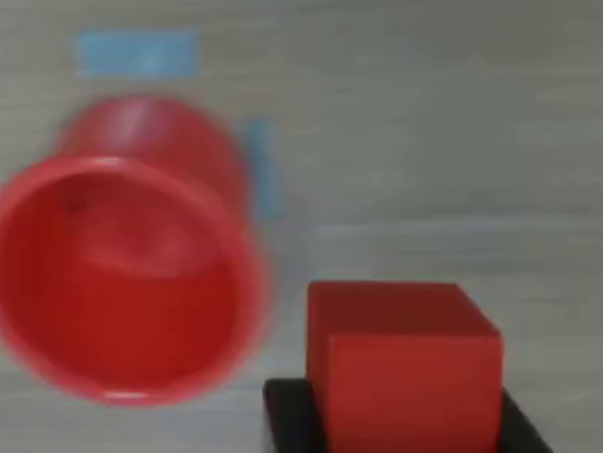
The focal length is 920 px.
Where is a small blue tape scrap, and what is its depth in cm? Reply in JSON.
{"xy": [108, 53], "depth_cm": 34.2}
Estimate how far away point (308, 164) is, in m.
0.350
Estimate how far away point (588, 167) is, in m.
0.337
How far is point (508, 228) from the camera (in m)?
0.351
